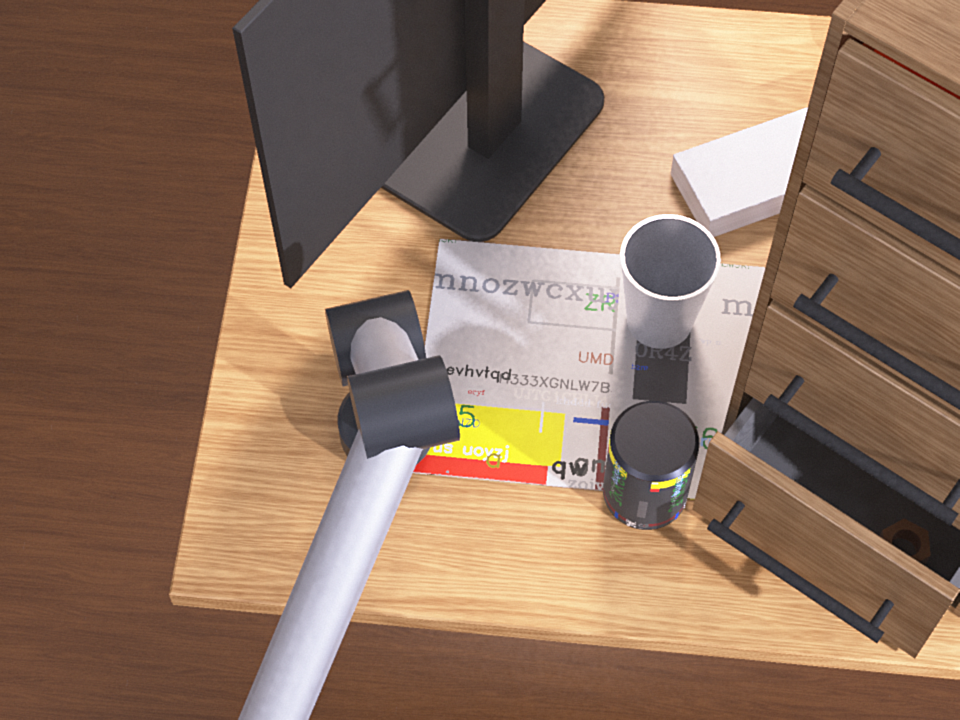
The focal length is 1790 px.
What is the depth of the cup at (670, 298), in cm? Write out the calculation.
Physical size ≈ 12.3 cm
Opposite edges: (670, 215), (670, 346)
Size in the image = 346 − 215 = 131 px
Depth = focal length × physical size ÷ size in the image = 1790 × 12.3 ÷ 131 = 168.1 cm
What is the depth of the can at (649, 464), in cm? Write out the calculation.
Physical size ≈ 7.1 cm
Opposite edges: (607, 459), (693, 471)
Size in the image = √((693 − 607)² + (471 − 459)²) = 87 px
Depth = focal length × physical size ÷ size in the image = 1790 × 7.1 ÷ 87 = 146.1 cm
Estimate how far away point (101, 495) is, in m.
2.585
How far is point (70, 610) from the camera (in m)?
2.503
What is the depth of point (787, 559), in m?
1.497
